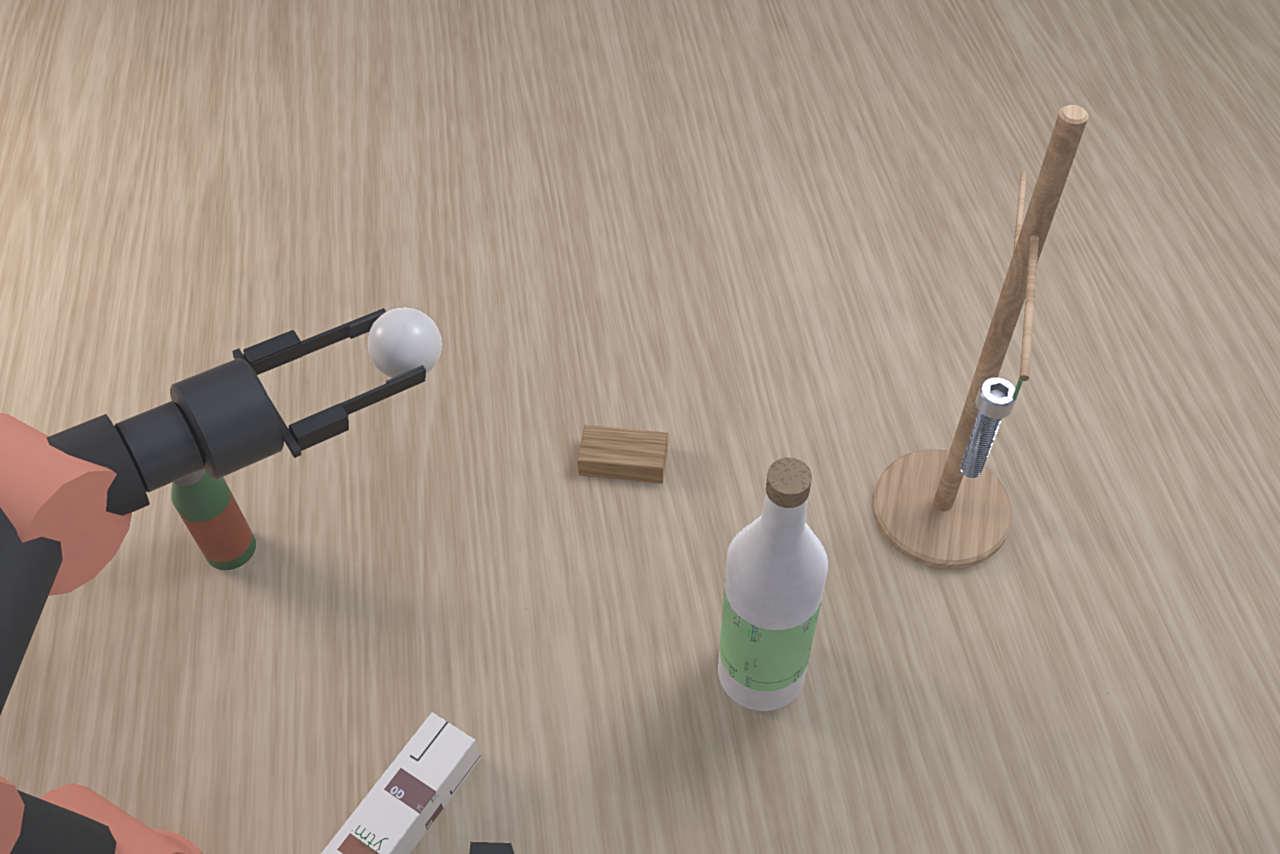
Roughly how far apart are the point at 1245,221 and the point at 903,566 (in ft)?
2.054

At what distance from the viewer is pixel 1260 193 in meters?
1.404

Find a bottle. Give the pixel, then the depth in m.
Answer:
(214,520), 1.067 m

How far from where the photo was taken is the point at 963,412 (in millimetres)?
1028

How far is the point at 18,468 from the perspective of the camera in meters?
0.786

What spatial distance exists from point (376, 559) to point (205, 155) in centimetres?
63.2

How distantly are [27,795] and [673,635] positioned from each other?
527mm

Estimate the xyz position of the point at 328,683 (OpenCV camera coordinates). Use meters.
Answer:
(-0.271, 0.223, 1.061)

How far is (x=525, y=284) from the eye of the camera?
133.8 cm

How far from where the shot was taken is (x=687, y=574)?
1.119 m

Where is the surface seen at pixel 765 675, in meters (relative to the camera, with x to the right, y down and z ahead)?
(0.101, 0.200, 0.982)

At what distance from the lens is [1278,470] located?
3.857 ft

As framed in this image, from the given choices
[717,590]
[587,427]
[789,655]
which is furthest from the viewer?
[587,427]

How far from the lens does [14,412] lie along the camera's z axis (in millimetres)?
1245

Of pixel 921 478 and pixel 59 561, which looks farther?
pixel 921 478

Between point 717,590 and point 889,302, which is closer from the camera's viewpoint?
point 717,590

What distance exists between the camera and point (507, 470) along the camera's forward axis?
3.908ft

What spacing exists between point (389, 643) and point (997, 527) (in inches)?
22.21

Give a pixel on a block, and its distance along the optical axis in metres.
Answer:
(623, 454), 1.167 metres
